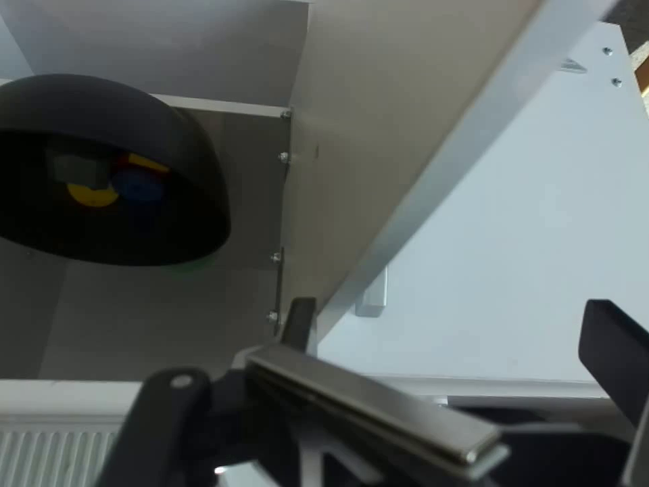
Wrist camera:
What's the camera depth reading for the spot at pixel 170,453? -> 0.08 m
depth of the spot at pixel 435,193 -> 0.12 m
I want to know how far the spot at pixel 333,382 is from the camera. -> 0.10 m
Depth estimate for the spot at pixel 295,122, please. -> 0.33 m
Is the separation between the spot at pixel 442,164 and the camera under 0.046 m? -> nope
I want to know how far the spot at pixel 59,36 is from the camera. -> 0.43 m
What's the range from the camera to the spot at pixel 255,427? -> 0.11 m
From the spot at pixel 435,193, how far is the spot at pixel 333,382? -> 0.05 m
